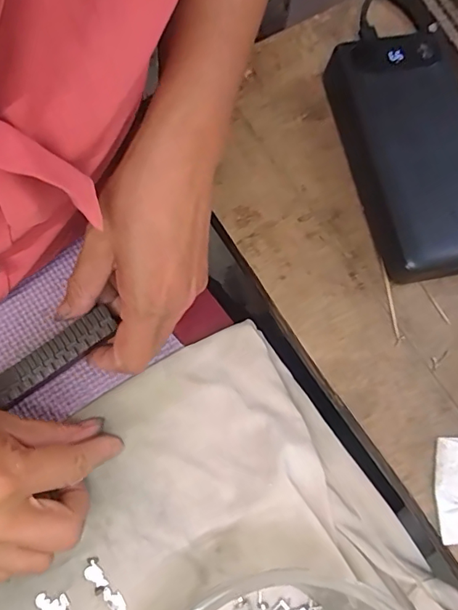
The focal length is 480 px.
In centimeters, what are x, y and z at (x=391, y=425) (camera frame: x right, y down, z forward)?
(8.9, 6.8, 27.5)

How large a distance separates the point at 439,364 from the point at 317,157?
0.483ft

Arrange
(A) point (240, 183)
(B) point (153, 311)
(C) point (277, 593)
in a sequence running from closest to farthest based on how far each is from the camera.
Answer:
(B) point (153, 311), (C) point (277, 593), (A) point (240, 183)

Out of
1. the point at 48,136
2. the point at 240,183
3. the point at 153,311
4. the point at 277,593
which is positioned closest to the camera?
the point at 48,136

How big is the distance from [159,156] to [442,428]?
211mm

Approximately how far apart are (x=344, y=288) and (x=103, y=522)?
0.643ft

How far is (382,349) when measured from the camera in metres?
0.289

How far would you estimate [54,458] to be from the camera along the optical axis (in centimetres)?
22.1

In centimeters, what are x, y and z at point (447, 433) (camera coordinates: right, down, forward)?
(12.0, 7.2, 27.6)

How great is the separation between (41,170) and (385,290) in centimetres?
20.5

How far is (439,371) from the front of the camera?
0.946 feet

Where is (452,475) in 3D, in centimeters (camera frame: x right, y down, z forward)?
(11.8, 9.2, 26.5)

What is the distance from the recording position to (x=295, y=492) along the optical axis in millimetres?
263

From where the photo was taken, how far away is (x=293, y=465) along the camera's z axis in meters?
0.272

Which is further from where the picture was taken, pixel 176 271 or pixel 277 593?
pixel 277 593

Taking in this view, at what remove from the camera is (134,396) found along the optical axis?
0.930 ft

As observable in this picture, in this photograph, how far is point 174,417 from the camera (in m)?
0.282

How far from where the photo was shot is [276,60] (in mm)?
345

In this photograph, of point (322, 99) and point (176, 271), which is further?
point (322, 99)

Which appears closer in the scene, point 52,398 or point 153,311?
point 153,311

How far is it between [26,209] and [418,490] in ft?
0.809

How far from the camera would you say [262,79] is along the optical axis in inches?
13.38

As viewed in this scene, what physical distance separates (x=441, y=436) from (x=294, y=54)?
0.864ft
